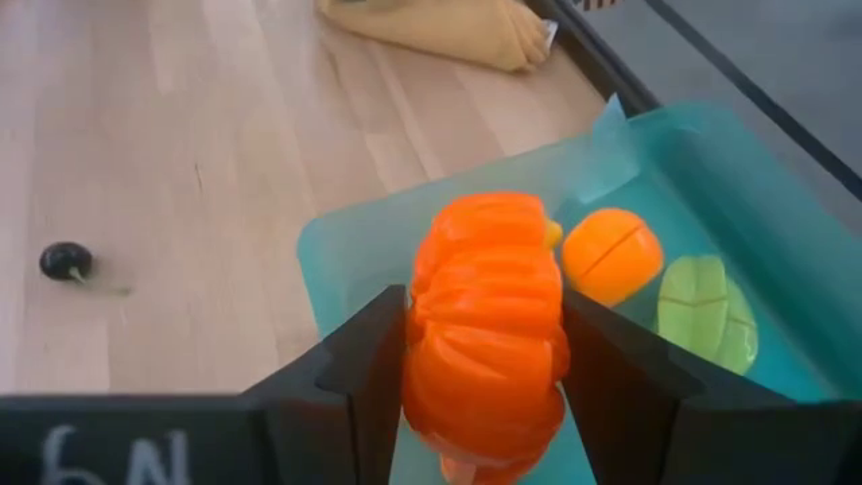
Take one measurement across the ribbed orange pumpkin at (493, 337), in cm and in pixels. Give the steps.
Real size ≈ 3.3 cm
Edge pixels: (409, 330), (566, 344)
Size in the image = √((566 − 409)² + (344 − 330)²) = 158 px
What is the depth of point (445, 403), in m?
0.084
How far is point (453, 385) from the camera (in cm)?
8.3
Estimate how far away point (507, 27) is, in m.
0.344
